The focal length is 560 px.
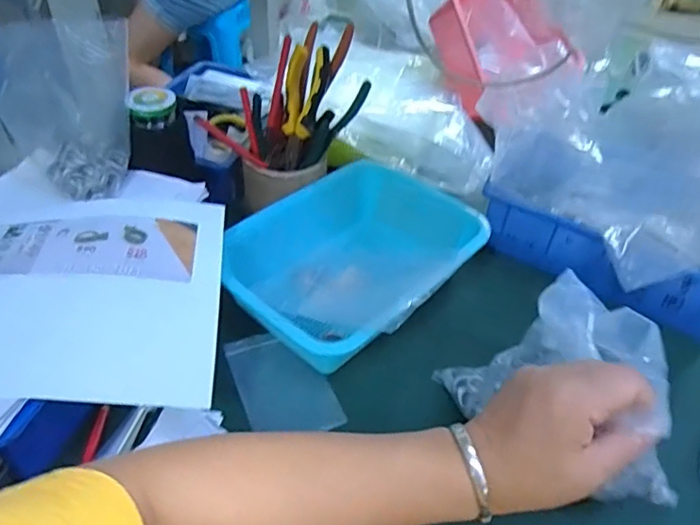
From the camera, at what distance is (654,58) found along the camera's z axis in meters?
0.843

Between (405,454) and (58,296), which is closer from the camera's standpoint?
(405,454)

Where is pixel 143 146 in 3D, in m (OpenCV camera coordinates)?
(-0.211, -0.118, 0.569)

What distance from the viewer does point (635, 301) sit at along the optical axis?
23.61 inches

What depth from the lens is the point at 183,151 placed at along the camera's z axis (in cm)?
60.3

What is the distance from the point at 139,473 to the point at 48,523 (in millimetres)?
57

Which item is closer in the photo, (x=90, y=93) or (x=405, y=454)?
(x=405, y=454)

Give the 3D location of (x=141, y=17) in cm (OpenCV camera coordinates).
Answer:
(-63.9, -75.1, 170.3)

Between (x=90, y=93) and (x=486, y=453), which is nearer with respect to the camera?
(x=486, y=453)

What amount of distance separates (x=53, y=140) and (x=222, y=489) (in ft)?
1.481

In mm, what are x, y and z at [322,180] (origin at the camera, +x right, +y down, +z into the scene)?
(-32, -95, 646)

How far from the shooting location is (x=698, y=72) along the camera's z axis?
815mm

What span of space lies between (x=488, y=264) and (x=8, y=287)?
1.571 feet

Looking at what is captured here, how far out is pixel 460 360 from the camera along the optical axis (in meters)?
0.541

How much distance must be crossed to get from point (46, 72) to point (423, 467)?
0.465 meters

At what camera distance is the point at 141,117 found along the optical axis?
551 mm

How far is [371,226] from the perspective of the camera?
651 mm

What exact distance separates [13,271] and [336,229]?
12.78 inches

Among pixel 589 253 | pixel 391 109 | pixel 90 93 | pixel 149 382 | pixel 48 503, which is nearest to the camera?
pixel 48 503

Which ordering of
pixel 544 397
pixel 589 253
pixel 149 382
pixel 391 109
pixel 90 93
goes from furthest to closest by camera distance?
pixel 391 109 → pixel 589 253 → pixel 90 93 → pixel 149 382 → pixel 544 397

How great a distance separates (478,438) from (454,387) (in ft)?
0.615

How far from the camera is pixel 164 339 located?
0.466 meters

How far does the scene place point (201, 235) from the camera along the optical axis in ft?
1.693
